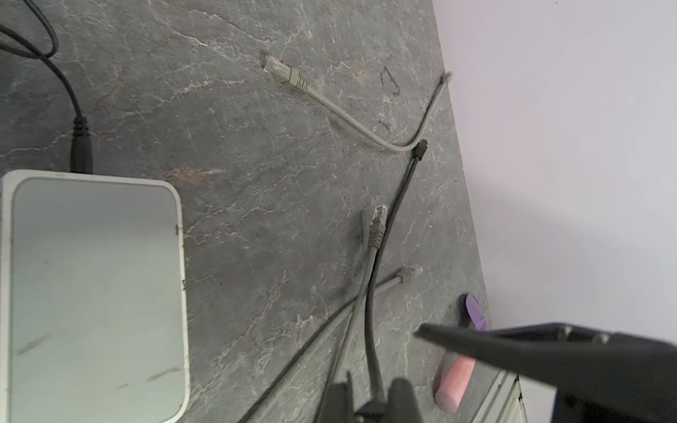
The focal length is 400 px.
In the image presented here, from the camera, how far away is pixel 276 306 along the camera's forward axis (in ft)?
0.91

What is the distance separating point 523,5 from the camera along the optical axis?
0.65 metres

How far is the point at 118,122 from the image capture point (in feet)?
0.68

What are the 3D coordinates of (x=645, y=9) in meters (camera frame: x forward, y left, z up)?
(0.560, -0.469, 0.289)

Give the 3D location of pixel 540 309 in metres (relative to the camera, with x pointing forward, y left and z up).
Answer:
(0.671, -0.345, -0.154)

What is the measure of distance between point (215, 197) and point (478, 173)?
22.19 inches

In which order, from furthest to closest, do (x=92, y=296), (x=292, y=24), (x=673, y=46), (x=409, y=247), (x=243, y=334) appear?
(x=673, y=46) → (x=409, y=247) → (x=292, y=24) → (x=243, y=334) → (x=92, y=296)

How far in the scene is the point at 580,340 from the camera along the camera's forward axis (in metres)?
0.16

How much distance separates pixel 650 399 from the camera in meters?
0.12

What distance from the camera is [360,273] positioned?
365mm

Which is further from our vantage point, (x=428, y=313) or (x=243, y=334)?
(x=428, y=313)

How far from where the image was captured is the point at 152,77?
0.738ft

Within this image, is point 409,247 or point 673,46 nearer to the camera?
point 409,247

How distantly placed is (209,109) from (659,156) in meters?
0.65

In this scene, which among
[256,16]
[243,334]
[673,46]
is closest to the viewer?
[243,334]

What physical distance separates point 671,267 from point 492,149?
31.0 centimetres

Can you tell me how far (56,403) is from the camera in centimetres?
15.5

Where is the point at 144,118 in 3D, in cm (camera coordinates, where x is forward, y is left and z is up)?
(21.9, 10.4, 4.8)

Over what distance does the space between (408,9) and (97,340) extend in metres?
0.56

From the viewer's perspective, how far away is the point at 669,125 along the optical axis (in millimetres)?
558

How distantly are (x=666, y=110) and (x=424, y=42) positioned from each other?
372 millimetres

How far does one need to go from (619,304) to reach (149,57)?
706mm
